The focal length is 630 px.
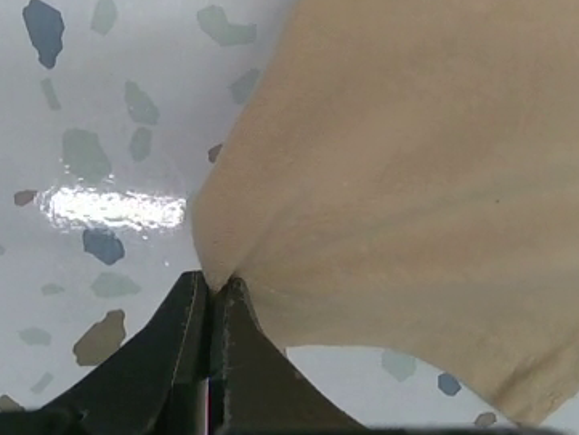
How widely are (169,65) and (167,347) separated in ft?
0.41

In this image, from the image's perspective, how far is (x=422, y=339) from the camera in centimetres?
21.2

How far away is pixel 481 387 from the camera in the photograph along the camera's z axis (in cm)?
22.9

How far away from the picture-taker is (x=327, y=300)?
7.82 inches

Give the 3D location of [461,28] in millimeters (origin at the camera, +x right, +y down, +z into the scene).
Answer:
(51, -56, 186)

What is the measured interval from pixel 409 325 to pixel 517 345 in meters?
0.04

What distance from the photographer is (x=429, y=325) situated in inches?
8.16

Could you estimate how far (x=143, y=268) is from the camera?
21.7 cm

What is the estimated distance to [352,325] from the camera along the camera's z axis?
206 mm

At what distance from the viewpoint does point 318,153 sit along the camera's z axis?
18.9cm

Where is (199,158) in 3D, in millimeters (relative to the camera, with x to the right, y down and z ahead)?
(-30, -20, 207)

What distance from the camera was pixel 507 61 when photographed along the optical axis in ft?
0.61

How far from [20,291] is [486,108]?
0.17 m

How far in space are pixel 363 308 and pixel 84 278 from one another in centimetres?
9.7

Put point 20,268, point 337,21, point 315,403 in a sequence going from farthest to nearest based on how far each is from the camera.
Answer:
1. point 20,268
2. point 337,21
3. point 315,403

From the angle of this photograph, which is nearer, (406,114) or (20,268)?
(406,114)

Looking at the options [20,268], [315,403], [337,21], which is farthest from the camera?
[20,268]

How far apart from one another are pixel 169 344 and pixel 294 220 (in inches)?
3.75

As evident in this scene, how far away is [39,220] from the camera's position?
210 mm

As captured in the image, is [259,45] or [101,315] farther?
[101,315]

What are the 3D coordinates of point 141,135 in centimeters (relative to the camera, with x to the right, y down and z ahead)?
(-4.9, -2.7, 20.4)

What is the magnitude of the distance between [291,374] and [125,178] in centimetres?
13.6
